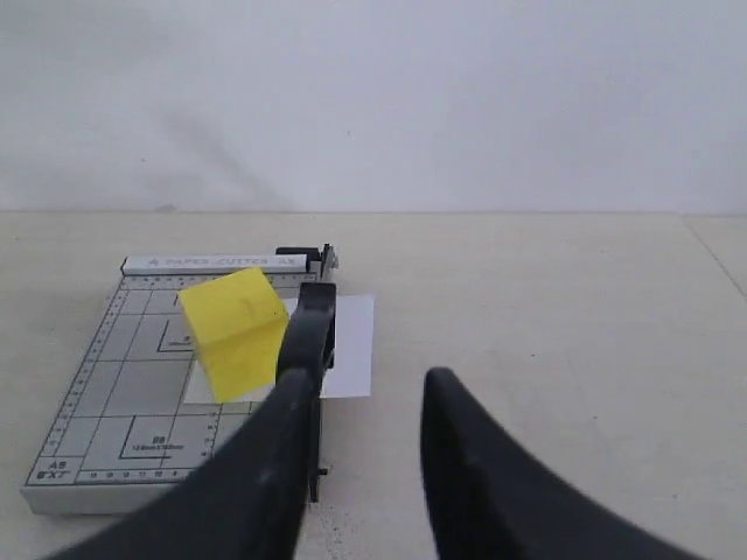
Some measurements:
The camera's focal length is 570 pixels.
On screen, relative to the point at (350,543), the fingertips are higher.
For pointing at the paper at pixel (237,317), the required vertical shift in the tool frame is down.
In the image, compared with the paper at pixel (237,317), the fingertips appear lower.
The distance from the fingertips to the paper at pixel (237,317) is 278 mm.
